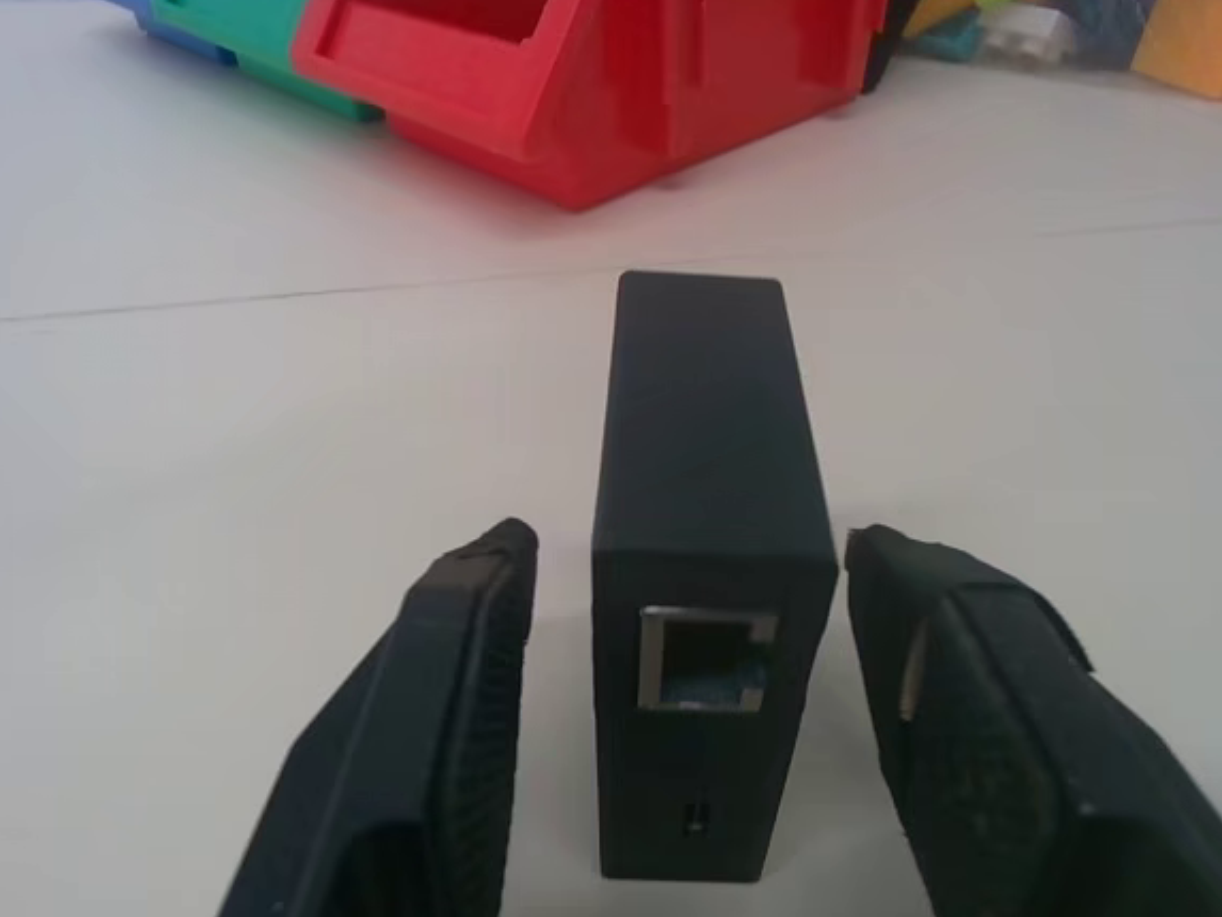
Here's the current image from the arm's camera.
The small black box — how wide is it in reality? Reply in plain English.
It's about 0.9 inches across.
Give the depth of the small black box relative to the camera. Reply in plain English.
About 3.1 inches from the camera.
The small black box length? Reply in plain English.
About 3.1 inches.
